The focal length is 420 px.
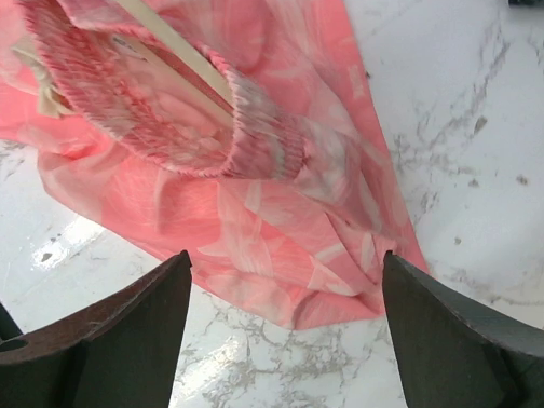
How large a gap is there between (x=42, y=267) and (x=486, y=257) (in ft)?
1.129

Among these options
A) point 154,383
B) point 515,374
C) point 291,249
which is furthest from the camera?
point 291,249

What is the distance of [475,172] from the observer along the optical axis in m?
0.327

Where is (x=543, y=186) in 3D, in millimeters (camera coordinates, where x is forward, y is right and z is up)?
(325, 217, 14)

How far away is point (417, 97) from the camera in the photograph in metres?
0.333

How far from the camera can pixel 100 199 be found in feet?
0.983

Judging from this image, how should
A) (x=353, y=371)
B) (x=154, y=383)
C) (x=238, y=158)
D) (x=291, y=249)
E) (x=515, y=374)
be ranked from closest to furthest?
(x=515, y=374) → (x=154, y=383) → (x=238, y=158) → (x=291, y=249) → (x=353, y=371)

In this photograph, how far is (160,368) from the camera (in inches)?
4.59

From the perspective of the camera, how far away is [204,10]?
0.286 m

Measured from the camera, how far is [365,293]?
29.2cm

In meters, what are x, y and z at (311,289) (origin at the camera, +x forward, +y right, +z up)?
(0.294, 0.028, -0.060)

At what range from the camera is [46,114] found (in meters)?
0.292

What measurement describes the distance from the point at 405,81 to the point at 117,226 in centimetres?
24.6

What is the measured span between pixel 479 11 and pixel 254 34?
7.41 inches

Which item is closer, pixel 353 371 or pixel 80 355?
pixel 80 355

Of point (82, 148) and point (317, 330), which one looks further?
point (317, 330)

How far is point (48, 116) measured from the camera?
0.292 meters

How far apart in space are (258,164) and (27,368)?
13.0 cm

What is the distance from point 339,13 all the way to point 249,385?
0.294 meters

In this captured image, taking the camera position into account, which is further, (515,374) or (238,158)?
(238,158)

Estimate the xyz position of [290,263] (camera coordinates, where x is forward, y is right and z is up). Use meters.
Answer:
(0.277, 0.013, -0.039)

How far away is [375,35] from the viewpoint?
13.29 inches

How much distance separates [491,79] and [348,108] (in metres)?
0.121
